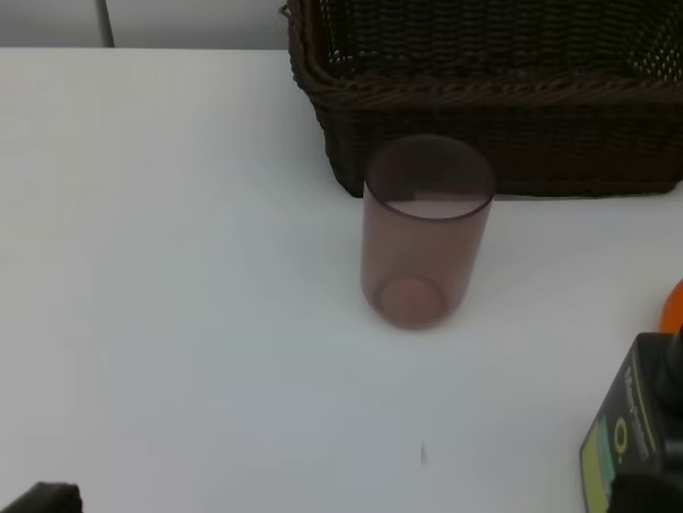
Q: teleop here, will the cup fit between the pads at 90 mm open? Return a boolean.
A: True
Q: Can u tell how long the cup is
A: It's about 110 mm long.
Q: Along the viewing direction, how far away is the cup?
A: It's about 398 mm away.
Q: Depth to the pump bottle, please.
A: About 305 mm from the camera.
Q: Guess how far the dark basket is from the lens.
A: 466 mm from the camera.
